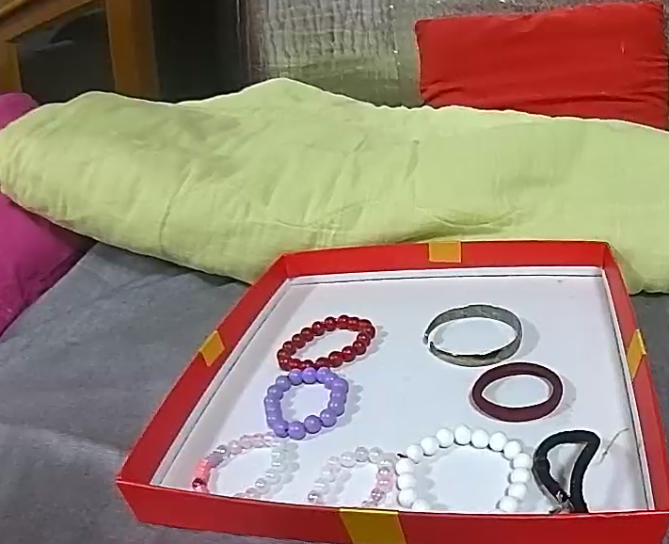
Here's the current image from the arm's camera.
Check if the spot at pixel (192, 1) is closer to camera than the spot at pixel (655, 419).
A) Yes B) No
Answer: B)
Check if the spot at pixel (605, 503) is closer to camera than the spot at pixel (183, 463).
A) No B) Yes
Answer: B)
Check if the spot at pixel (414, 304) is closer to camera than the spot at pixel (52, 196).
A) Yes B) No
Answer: A)
